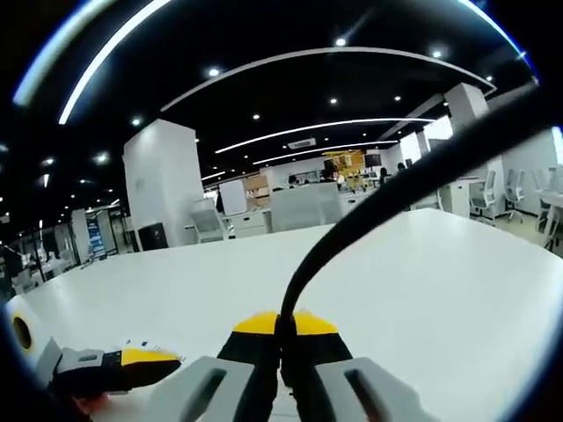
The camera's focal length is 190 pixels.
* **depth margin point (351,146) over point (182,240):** 2.7 m
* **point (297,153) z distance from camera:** 5.0 m
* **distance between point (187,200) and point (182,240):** 0.7 m
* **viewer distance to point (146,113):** 2.2 m
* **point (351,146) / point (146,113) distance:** 5.5 m
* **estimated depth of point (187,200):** 2.8 m
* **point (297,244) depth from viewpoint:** 0.5 m
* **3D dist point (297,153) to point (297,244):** 5.0 m
